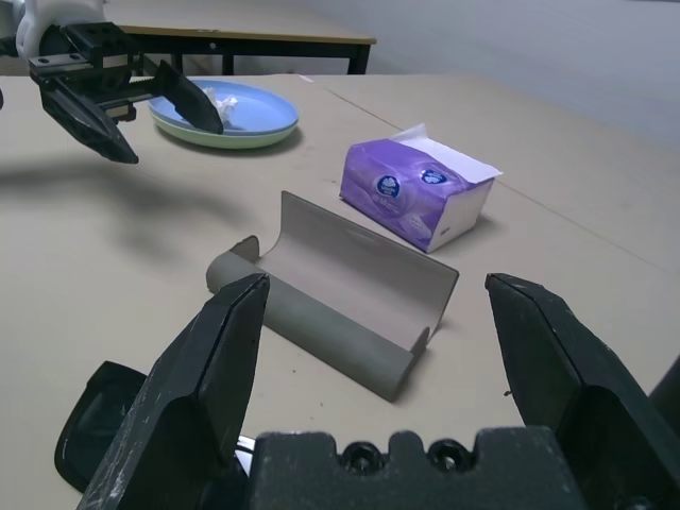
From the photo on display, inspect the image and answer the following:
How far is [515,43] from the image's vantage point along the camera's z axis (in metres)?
1.274

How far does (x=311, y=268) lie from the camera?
33.9 centimetres

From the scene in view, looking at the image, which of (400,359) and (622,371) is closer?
(622,371)

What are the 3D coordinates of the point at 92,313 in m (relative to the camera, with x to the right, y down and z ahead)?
(-0.156, 0.038, 0.267)

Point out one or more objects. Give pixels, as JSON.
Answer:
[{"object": "crumpled tissue", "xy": [220, 102]}]

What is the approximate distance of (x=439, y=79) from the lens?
112.3 cm

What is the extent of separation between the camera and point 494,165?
2.051ft

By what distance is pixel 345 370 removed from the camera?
26.0 cm

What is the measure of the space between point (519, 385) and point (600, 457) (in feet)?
0.086

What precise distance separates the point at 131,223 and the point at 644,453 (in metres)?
0.368

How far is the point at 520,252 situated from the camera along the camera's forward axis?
42.4 cm

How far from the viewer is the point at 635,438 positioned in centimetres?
6.9

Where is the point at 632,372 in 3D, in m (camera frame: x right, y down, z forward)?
(0.219, 0.087, 0.308)

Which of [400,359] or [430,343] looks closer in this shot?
[400,359]

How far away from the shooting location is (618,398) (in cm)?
7.3

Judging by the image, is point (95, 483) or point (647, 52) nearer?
point (95, 483)

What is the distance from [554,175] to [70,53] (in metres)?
0.621

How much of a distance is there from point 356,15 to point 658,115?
1.261 metres
